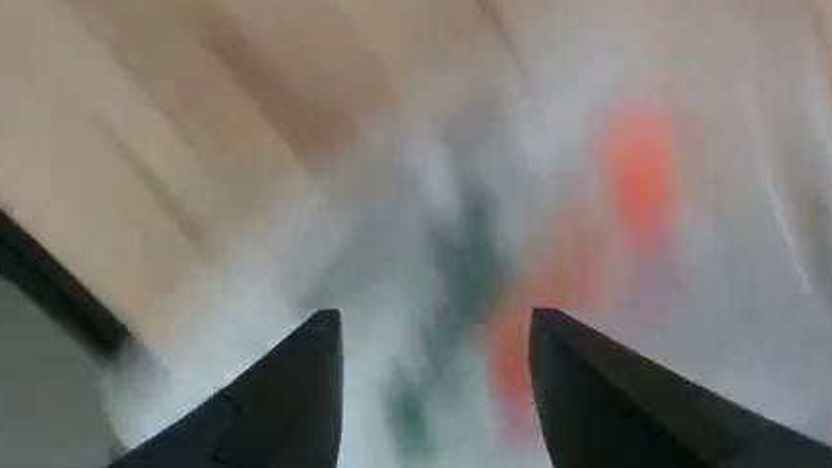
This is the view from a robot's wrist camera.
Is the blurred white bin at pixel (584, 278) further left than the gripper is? No.
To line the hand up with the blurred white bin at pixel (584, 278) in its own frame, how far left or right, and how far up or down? Move the gripper 6.8 centimetres to the right and 5.0 centimetres down.
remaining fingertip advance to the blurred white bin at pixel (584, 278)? About 13.5 centimetres, forward only.
